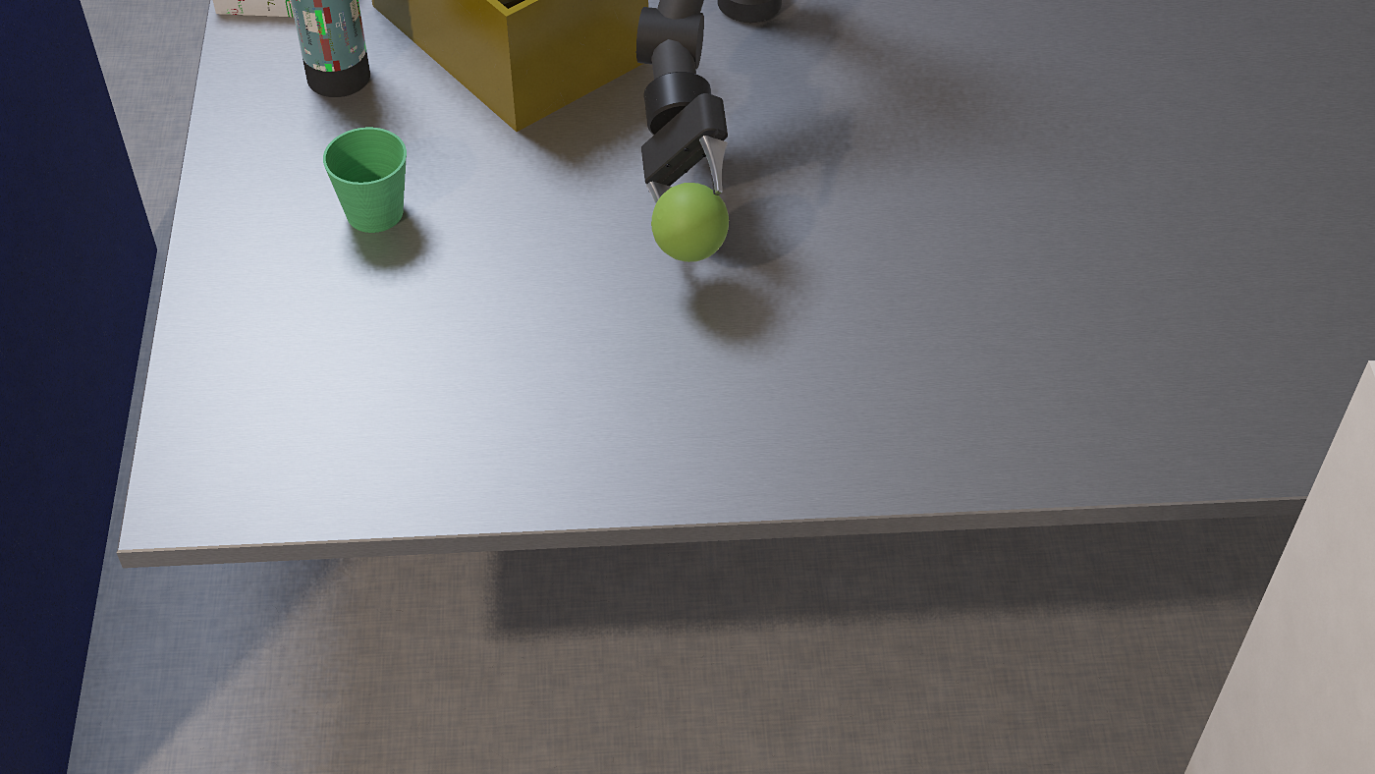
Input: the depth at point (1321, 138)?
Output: 2.15 metres
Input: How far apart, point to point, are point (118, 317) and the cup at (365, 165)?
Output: 0.75 metres
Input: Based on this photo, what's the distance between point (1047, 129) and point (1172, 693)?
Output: 0.76 metres
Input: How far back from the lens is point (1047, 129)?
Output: 2.15 metres
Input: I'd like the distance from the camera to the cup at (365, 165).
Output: 2.05 metres
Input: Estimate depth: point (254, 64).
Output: 2.22 metres
